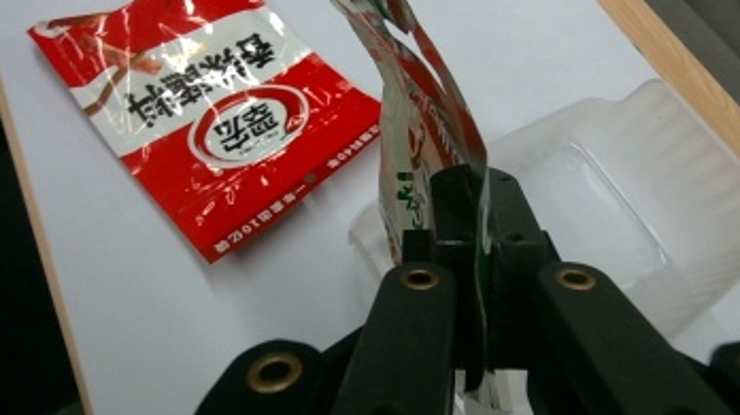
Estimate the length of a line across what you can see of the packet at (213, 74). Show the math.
Real size ≈ 15.6 cm
Edges: (117, 155), (279, 21)
Apparent size = √((279 − 117)² + (155 − 21)²) = 210 px
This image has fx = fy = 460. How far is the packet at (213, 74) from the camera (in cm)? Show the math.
Distance from the camera = focal length × real size / apparent size = 460 × 15.6 / 210 = 34.2 cm
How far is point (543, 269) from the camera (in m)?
0.074
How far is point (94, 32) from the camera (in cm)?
30.6
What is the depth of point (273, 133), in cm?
32.1
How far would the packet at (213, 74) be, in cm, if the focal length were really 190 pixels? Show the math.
Distance from the camera = focal length × real size / apparent size = 190 × 15.6 / 210 = 14.1 cm
